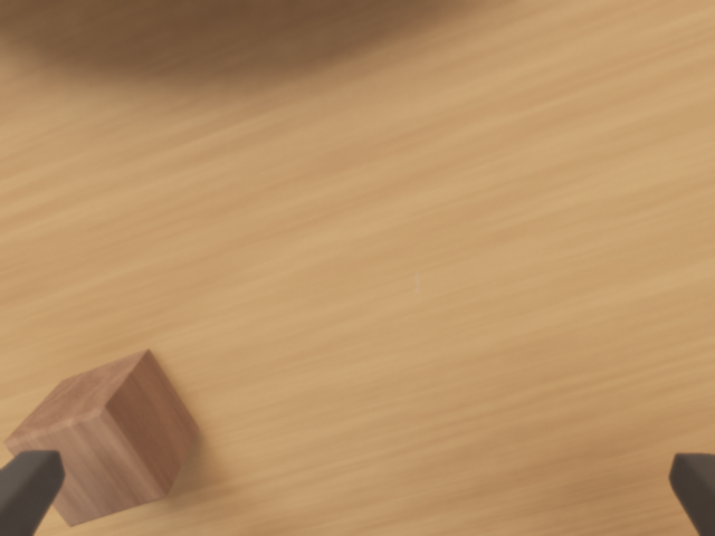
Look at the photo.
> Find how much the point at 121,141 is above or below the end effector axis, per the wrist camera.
Up 0.052 metres
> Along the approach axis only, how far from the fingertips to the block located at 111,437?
Approx. 0.010 metres
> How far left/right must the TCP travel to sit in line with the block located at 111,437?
Left 0.051 metres
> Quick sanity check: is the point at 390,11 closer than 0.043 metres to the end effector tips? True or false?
False
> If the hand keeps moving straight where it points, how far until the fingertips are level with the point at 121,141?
Approx. 0.036 metres
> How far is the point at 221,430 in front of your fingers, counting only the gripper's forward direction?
Approx. 0.035 metres
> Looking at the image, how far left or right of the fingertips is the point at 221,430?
Left 0.036 metres
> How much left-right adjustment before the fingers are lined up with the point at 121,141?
Left 0.050 metres
